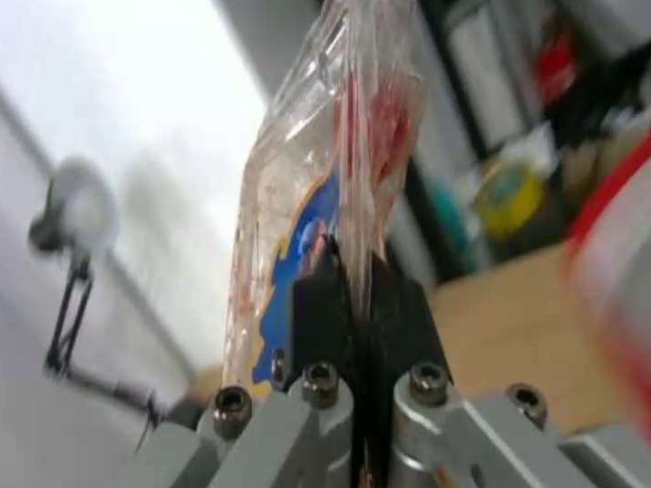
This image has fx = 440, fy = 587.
* **point <633, 183> depth from viewpoint (metres):** 0.196
* **depth at point <132, 165> (metres):** 0.835
* **d(point <480, 35>, point <82, 246>) (metres):** 1.490
* **point <631, 233> depth estimate (metres):** 0.183
* **nearer the camera, point <161, 247> or point <480, 35>:** point <161, 247>
* **sensor-to-point <82, 246> distance (metres):** 0.719
* **point <156, 72> distance from lens (metres):** 0.723
